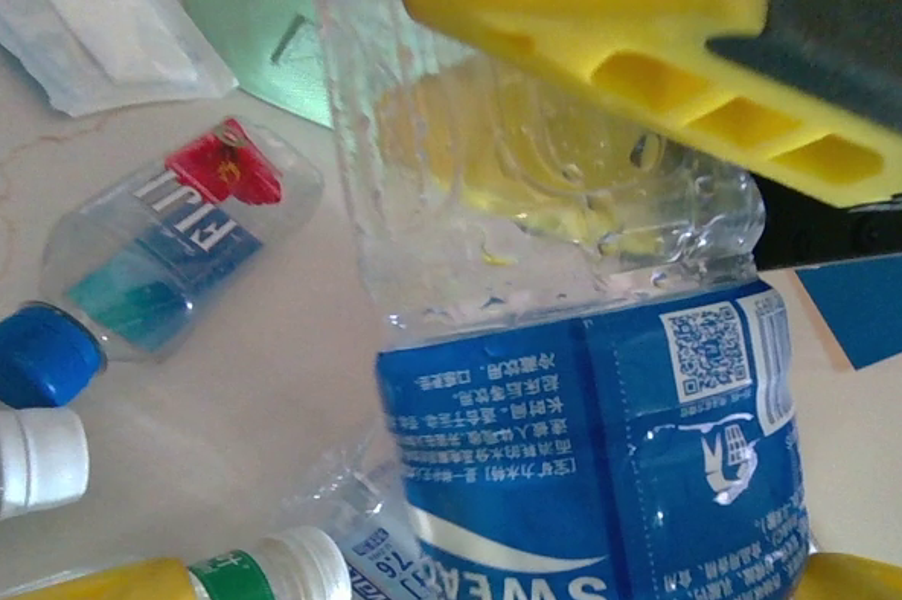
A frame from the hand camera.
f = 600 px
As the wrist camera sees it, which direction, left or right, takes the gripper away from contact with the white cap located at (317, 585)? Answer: right
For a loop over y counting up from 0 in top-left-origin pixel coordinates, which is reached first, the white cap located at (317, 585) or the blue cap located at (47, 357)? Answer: the blue cap
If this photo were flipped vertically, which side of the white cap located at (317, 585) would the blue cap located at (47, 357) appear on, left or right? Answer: left
